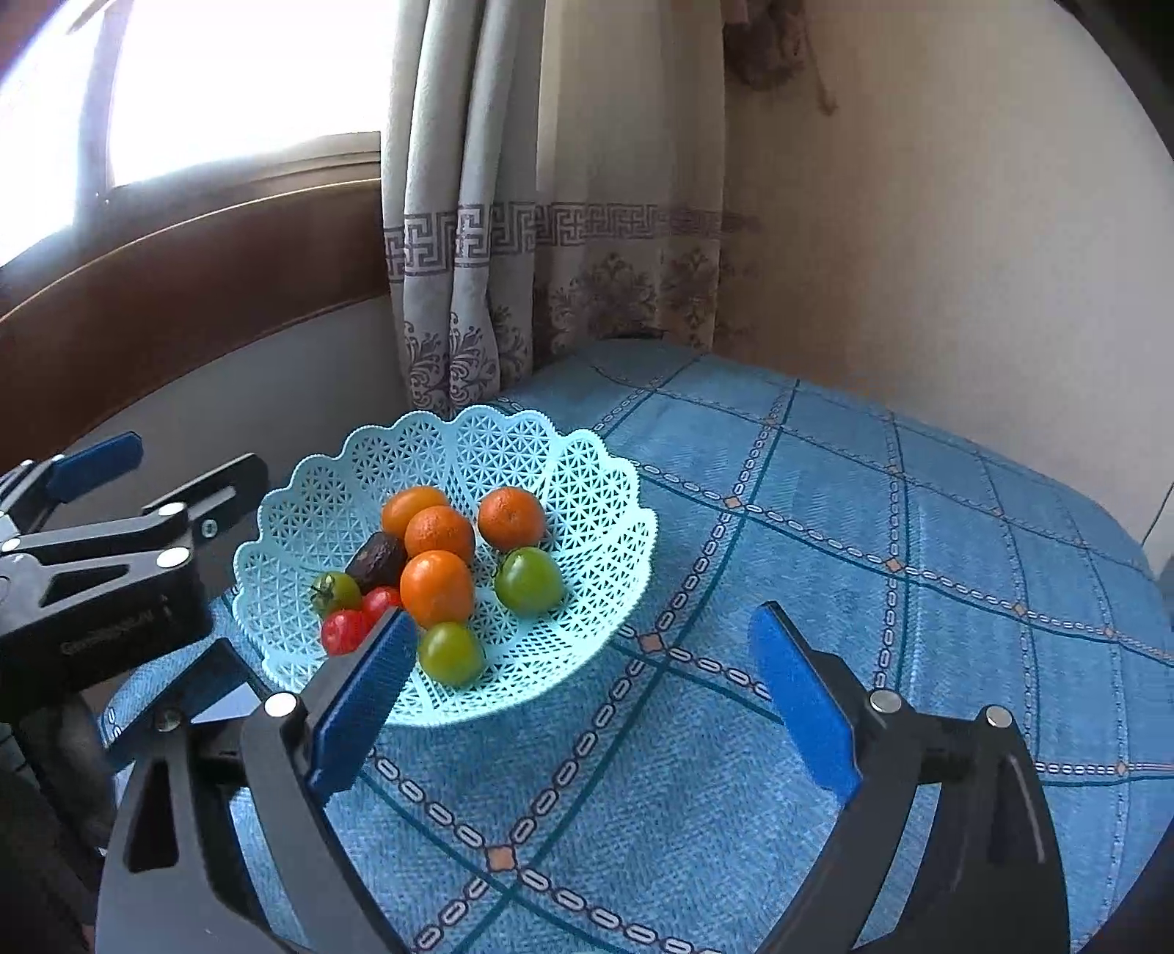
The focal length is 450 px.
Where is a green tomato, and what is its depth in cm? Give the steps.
Location: (527, 584)
Edges: (514, 550), (541, 613)
Apparent size = √((541 - 514)² + (613 - 550)²) = 69 px
Physical size ≈ 3.4 cm
Depth = focal length · physical size / apparent size = 450 · 3.4 / 69 = 22.2 cm
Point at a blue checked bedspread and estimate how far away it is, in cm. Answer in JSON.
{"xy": [646, 806], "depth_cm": 15.1}
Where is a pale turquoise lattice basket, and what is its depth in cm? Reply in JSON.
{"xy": [315, 521], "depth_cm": 24.0}
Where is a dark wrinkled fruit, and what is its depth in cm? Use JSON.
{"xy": [381, 558], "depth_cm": 22.0}
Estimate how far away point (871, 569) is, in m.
0.256
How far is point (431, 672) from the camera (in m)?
0.179
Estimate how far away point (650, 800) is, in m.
0.153
